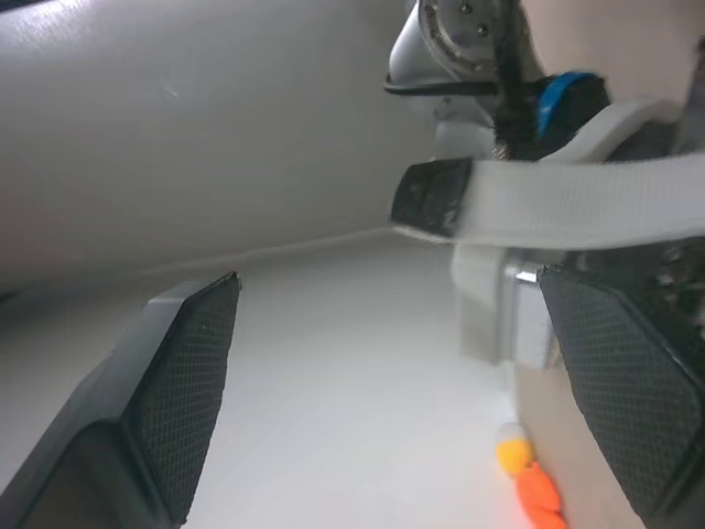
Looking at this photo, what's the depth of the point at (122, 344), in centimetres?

6.5 cm

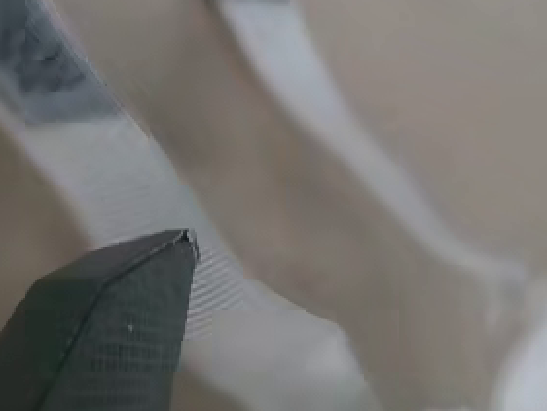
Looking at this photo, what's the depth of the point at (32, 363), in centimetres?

6.9 cm

